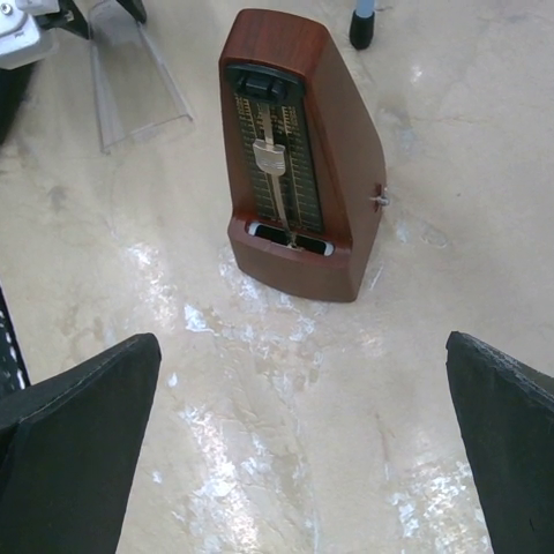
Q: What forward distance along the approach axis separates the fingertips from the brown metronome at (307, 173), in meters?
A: Estimated 0.121 m.
